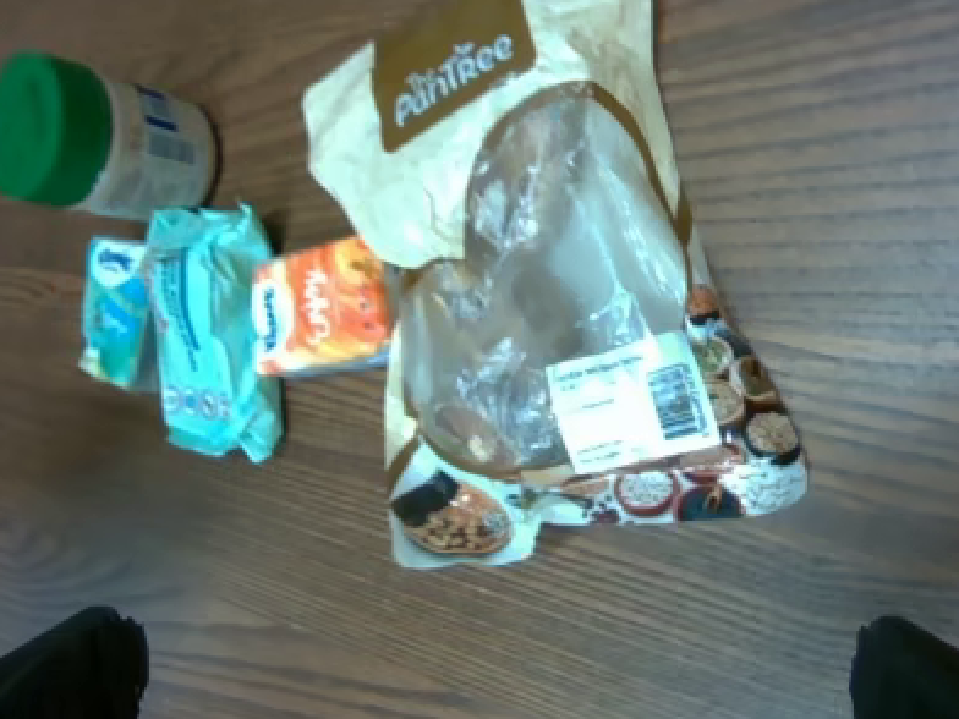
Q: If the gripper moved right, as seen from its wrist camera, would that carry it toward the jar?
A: no
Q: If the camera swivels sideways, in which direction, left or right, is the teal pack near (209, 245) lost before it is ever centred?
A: right
